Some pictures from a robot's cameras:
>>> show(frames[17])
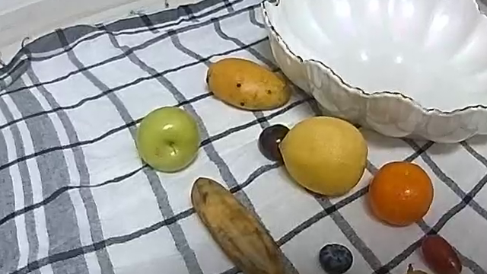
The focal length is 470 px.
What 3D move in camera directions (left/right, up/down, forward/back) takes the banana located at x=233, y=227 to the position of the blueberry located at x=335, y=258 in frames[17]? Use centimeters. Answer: right 6.4 cm / down 2.0 cm / back 0.6 cm
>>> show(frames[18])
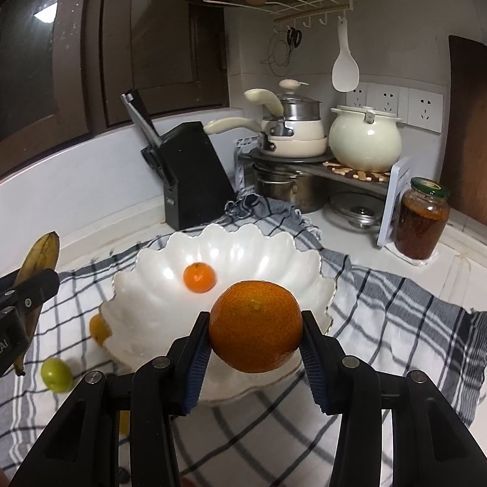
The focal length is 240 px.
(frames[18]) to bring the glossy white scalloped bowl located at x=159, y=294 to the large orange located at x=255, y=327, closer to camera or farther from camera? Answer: closer
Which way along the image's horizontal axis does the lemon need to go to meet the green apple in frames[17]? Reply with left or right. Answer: left
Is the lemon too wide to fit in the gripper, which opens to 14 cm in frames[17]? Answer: no
